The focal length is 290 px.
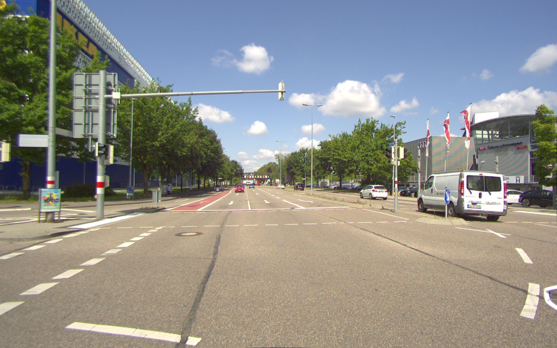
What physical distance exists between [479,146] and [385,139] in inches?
625

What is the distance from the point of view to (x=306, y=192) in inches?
1334

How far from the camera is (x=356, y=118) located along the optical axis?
4886cm

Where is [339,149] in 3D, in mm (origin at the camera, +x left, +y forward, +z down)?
(-10899, 52705, -4656)

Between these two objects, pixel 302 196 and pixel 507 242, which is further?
pixel 302 196

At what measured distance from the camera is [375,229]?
952 centimetres

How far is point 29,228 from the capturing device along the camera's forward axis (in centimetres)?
992

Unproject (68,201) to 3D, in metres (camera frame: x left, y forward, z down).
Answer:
(17.49, 23.57, 2.02)

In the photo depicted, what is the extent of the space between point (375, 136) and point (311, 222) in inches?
1460

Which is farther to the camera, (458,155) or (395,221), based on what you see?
(458,155)

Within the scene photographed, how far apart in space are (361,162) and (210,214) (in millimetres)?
34572

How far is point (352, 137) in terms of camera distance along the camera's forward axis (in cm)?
4866

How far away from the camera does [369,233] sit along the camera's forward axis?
8.81 metres

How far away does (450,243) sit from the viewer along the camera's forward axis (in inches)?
292

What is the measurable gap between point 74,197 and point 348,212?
28.1 metres

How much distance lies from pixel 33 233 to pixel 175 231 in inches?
164

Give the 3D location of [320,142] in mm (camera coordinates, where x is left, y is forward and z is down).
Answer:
(-8231, 59747, -6816)

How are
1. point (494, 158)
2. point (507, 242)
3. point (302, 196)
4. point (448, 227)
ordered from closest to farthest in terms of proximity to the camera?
point (507, 242) → point (448, 227) → point (302, 196) → point (494, 158)

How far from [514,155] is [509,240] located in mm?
44009

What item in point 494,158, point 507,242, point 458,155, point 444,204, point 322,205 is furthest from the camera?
point 458,155

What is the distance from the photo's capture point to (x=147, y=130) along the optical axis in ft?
111

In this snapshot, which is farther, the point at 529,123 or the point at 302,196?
the point at 302,196

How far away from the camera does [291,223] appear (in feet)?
36.4
